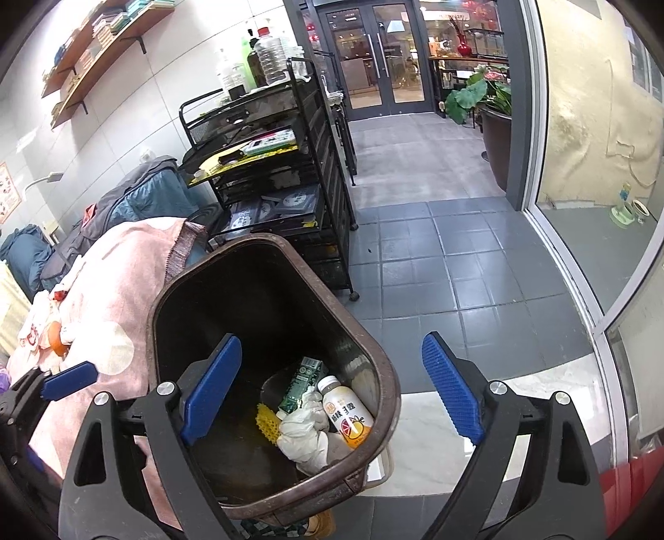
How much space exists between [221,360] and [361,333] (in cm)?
12.2

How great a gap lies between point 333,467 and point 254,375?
392 millimetres

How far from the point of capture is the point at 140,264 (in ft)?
0.989

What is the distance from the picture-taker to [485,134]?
135.4cm

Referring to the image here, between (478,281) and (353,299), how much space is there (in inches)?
20.97

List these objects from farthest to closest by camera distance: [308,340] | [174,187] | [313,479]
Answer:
1. [174,187]
2. [308,340]
3. [313,479]

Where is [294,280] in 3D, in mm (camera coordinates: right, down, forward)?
(-46, 14, 301)

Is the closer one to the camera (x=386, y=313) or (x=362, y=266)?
(x=386, y=313)

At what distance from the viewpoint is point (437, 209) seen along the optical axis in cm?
134.7

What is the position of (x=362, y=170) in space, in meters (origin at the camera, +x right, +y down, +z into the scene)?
(0.266, -0.873, 2.153)

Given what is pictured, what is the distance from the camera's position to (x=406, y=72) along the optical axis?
2.955m

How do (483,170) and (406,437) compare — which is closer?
(406,437)

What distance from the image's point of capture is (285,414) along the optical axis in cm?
39.6

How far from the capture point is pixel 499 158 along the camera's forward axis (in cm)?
134.2

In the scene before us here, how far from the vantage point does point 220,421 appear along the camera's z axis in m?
0.306

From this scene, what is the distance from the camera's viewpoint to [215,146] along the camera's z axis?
62.1 centimetres

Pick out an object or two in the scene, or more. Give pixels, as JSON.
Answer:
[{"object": "black wire cart", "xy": [286, 175]}]

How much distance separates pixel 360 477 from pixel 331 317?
0.138m
